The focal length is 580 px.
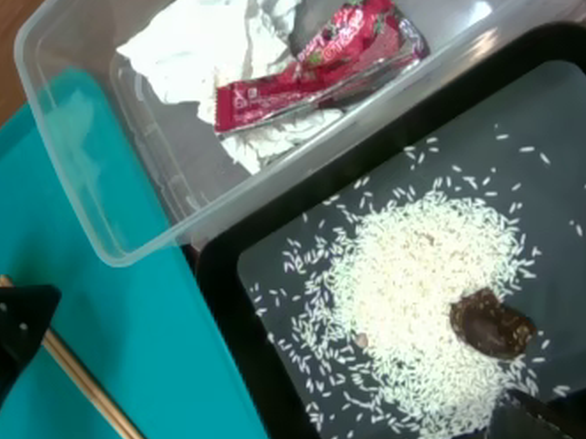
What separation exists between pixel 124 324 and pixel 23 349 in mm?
98

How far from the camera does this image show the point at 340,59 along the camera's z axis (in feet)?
1.190

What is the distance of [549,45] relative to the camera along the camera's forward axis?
13.22 inches

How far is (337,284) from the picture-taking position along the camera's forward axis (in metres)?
0.389

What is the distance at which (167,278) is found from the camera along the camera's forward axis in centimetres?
44.4

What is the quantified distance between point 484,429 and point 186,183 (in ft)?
0.840

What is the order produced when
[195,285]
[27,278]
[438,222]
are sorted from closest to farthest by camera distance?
[438,222], [195,285], [27,278]

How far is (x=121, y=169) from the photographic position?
44.2cm

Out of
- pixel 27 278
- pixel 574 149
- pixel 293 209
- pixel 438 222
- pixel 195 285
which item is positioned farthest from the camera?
pixel 27 278

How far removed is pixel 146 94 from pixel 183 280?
151 mm

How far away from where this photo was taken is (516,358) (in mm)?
346

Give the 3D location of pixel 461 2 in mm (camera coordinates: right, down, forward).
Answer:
(98, -128, 354)

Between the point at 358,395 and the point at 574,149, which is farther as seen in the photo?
the point at 358,395

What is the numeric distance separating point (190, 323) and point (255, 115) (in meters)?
0.176

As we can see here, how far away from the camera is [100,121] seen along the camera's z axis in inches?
17.59

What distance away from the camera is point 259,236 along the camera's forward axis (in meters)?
0.411

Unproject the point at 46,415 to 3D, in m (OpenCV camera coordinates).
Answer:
(-0.223, 0.178, 0.498)

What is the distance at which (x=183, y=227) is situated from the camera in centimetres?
32.8

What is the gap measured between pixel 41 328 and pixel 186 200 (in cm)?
14.3

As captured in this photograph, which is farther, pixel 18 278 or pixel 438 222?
pixel 18 278

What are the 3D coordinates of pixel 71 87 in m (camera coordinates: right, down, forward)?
(-0.167, -0.100, 0.414)

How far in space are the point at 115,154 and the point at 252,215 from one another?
12.9 cm

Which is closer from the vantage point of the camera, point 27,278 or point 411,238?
point 411,238
